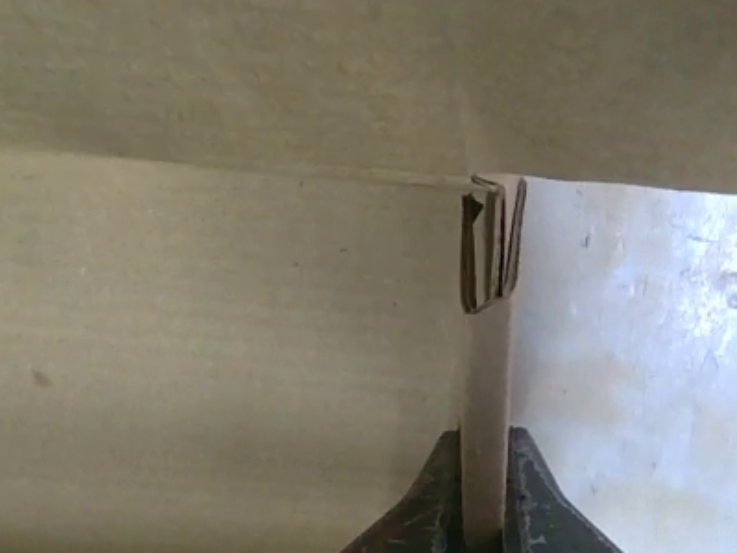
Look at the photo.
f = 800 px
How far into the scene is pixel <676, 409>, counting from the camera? about 14.5 cm
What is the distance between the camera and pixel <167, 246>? about 15.6 cm
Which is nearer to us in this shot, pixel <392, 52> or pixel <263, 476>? pixel <392, 52>
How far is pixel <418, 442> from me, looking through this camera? about 15.7 cm
